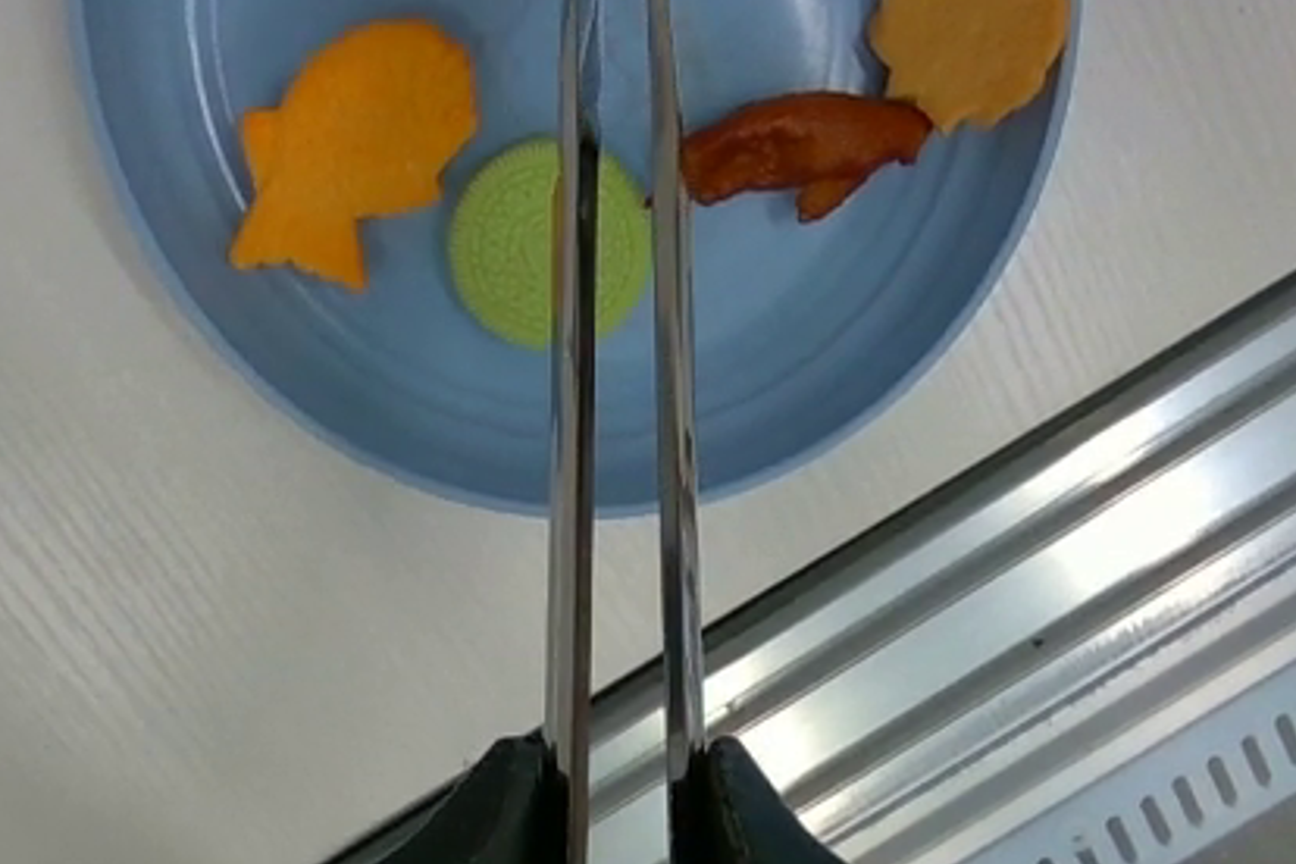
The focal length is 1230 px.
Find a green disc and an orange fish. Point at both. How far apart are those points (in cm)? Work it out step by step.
Green disc: at (502, 230), depth ≈ 26.3 cm
Orange fish: at (361, 139), depth ≈ 24.6 cm
Difference in the image plane ≈ 3.0 cm
Depth difference = 26.3 − 24.6 = 1.7 cm
Total distance = √(difference in the image plane² + depth difference²) = √(3.0² + 1.7²) = 3.4 cm
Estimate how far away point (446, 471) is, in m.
0.27
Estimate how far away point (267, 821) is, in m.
0.32
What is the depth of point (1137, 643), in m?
0.33
